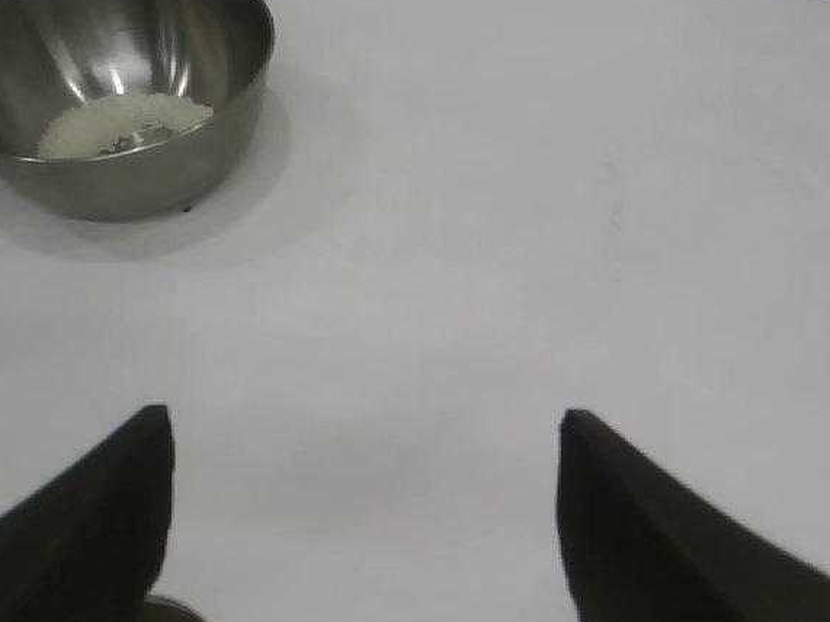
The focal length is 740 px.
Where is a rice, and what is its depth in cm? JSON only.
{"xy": [121, 124], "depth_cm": 49.2}
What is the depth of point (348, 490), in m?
0.34
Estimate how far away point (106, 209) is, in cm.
42.0
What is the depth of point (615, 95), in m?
0.52
